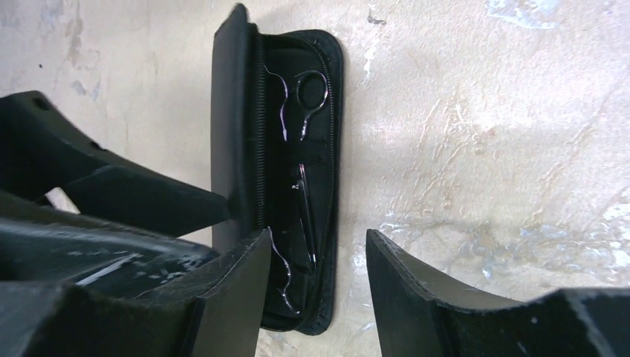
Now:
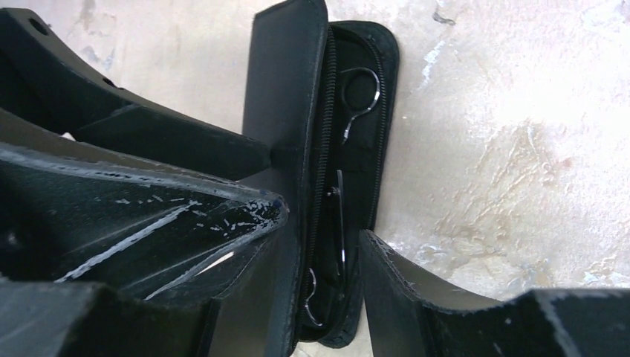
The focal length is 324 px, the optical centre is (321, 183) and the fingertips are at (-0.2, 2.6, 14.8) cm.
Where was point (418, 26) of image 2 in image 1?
[356, 28]
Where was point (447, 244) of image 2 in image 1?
[402, 220]
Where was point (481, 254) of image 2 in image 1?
[432, 225]
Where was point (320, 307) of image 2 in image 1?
[296, 295]
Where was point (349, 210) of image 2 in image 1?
[313, 199]
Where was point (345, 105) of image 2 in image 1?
[300, 105]
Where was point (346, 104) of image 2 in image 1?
[301, 104]
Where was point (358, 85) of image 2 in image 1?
[310, 86]
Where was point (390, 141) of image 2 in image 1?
[343, 133]
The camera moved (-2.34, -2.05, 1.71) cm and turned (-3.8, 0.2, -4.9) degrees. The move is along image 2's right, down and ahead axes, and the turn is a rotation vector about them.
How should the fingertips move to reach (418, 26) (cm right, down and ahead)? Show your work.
In image 1: (356, 28)
Lens distortion: small
Without the rotation = (356, 28) rotated by (3.8, -0.2, 4.9) degrees = (371, 4)
Disparity in x = 371 - 418 = -47 px
Pixels from centre = 371 - 321 = 50 px
Depth = (focal length * move right - pixels from centre * move ahead) / disparity = (324 * (-2.34) - 50 * 1.71) / (-47) = (-758.16 - 85.5) / (-47) = -843.66 / (-47) = 18.0 cm
Right of the camera = (x - centre x) * depth / focal length = (418 - 321) * 18.0 / 324 = 5.4 cm
Down from the camera = (y - centre y) * depth / focal length = (26 - 183) * 18.0 / 324 = -8.7 cm
Offset = (right, down, depth) - fingertips = (5.4, -8.7, 18.0) - (-0.2, 2.6, 14.8) = (5.6, -11.3, 3.2) cm
Between the fingers? no
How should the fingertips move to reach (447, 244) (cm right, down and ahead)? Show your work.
In image 1: (402, 220)
Lens distortion: small
Without the rotation = (402, 220) rotated by (3.8, -0.2, 4.9) degrees = (398, 205)
Disparity in x = 398 - 447 = -49 px
Pixels from centre = 398 - 321 = 77 px
Depth = (focal length * move right - pixels from centre * move ahead) / disparity = (324 * (-2.34) - 77 * 1.71) / (-49) = (-758.16 - 131.67) / (-49) = -889.83 / (-49) = 18.2 cm
Right of the camera = (x - centre x) * depth / focal length = (447 - 321) * 18.2 / 324 = 7.1 cm
Down from the camera = (y - centre y) * depth / focal length = (244 - 183) * 18.2 / 324 = 3.4 cm
Offset = (right, down, depth) - fingertips = (7.1, 3.4, 18.2) - (-0.2, 2.6, 14.8) = (7.3, 0.8, 3.4) cm
Between the fingers? no
